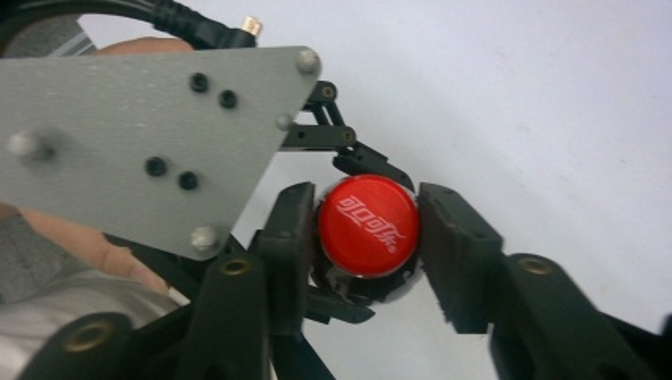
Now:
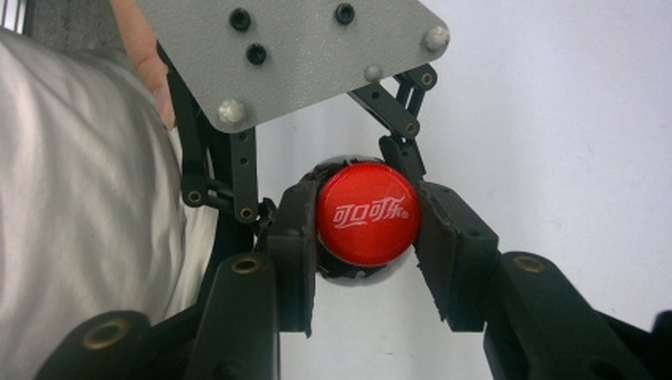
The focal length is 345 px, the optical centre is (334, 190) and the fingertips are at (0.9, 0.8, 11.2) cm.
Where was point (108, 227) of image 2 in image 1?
out of view
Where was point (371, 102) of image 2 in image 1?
[303, 141]
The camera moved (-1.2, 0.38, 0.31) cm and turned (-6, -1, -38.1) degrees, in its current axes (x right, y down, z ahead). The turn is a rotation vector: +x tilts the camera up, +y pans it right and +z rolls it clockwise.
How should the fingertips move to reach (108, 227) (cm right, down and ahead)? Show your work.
Match in image 1: out of view, so can't triangulate
Depth ≈ 27.0 cm
Right of the camera = (x - centre x) * depth / focal length = (108 - 334) * 27.0 / 345 = -17.7 cm
Down from the camera = (y - centre y) * depth / focal length = (227 - 190) * 27.0 / 345 = 2.9 cm
From the fingertips = (right, down, depth) - fingertips = (-17.7, 2.9, 27.0) - (0.9, 0.8, 11.2) = (-18.6, 2.1, 15.8) cm
Is that point where the fingertips would close? no
